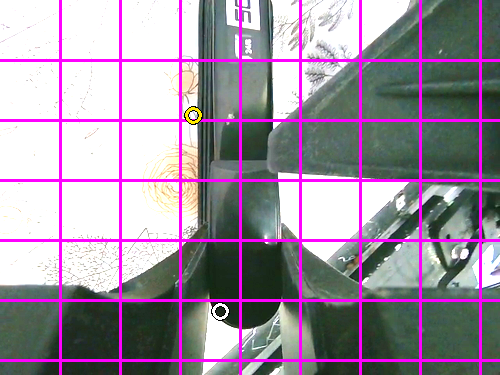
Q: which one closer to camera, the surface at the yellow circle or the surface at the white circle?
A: surface at the white circle
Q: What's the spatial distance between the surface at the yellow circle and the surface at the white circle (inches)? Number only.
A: 3.9
